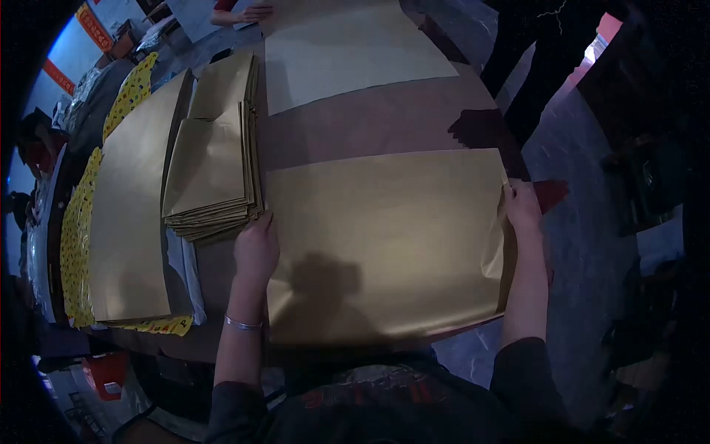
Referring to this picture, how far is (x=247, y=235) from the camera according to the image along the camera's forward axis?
1.105ft

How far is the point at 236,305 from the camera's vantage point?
0.990ft

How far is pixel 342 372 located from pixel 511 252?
1.223 feet

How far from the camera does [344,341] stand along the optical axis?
1.120ft

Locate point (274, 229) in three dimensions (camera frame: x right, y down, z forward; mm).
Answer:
(-146, 11, 398)

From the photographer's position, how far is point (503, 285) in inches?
13.26

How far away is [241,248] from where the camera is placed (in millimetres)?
332

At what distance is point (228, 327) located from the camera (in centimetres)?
28.9

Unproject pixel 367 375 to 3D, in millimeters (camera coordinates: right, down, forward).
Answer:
(21, 245, 306)

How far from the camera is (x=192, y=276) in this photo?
1.189 feet

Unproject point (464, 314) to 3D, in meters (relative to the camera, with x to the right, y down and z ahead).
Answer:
(0.191, 0.159, 0.340)

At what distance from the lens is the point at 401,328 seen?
34.5cm

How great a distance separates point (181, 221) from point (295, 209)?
0.229 meters

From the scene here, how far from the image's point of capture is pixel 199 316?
1.128ft

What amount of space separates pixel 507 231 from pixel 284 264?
1.358 feet
